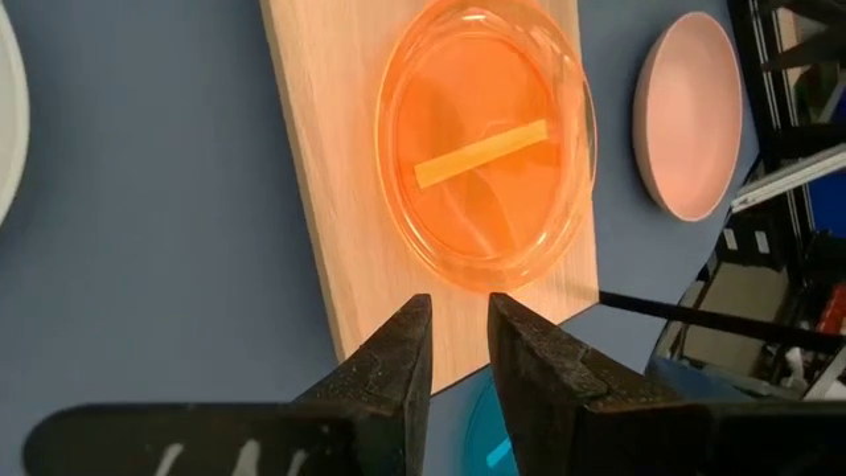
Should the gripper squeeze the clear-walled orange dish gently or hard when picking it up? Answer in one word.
Gently
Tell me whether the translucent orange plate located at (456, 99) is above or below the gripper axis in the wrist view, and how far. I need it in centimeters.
That's 4.9 centimetres up, gripper frame.
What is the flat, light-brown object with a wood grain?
It is a wooden board.
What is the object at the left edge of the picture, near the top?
Part of a white dish
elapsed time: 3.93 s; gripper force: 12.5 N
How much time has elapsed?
The elapsed time is 3.93 s.
